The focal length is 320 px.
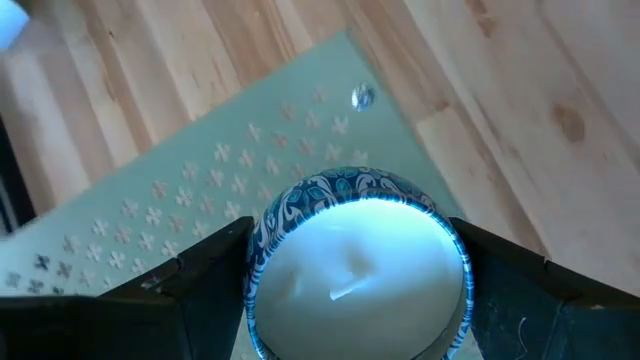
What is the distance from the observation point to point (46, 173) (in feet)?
1.047

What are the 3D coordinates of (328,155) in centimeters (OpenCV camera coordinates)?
(0.3, -1.1, 12.8)

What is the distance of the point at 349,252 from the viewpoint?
0.084 m

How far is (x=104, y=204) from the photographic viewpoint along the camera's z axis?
0.458ft

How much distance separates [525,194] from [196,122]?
0.251 metres

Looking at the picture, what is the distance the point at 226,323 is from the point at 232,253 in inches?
0.69

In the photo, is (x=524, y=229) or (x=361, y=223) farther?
(x=524, y=229)

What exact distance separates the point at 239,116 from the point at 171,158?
34 mm

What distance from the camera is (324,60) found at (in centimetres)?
13.1

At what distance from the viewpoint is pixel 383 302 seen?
0.295 feet

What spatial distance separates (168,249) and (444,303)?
0.108 metres

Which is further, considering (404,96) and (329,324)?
(404,96)

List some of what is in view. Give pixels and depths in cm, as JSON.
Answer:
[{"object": "cream-white cup", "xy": [357, 270], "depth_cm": 8.6}]

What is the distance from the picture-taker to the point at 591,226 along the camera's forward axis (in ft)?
0.820

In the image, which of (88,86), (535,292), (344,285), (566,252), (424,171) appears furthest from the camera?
(88,86)

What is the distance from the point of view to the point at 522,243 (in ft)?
0.841

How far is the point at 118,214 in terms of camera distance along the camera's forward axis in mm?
138

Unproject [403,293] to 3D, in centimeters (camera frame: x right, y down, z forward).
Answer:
(2.2, 3.0, 8.9)
